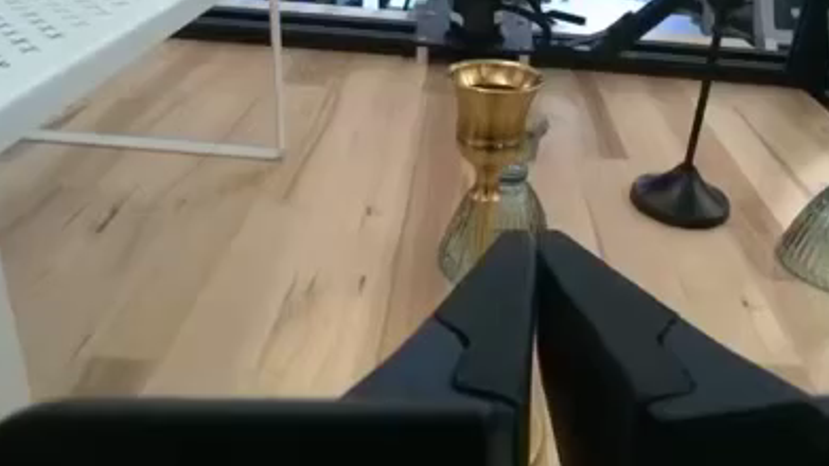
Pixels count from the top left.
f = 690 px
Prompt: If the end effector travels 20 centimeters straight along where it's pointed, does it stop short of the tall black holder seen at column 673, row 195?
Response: yep

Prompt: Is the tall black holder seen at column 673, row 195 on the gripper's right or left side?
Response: right

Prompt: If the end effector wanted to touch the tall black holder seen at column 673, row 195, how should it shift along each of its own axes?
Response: 13.0 centimeters to the right, then 14.4 centimeters down, then 35.1 centimeters forward

